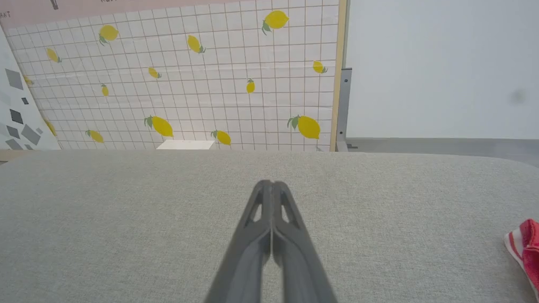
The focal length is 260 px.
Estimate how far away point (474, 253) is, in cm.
26.2
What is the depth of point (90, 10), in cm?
88.7
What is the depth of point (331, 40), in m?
0.82
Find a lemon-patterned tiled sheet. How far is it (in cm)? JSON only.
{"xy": [208, 71], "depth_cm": 93.4}
